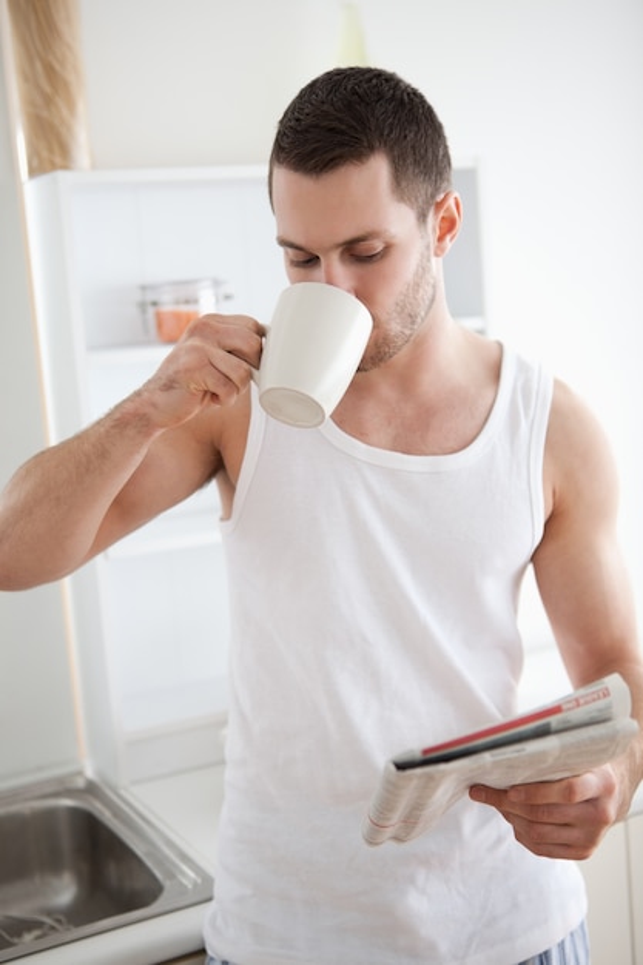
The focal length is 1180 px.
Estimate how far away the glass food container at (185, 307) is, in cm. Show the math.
Edge pixels: (139, 299), (231, 299)
Actual size ≈ 15.9 cm
Apparent size = 231 - 139 = 92 px
Depth = focal length · actual size / apparent size = 1180 · 15.9 / 92 = 203.9 cm
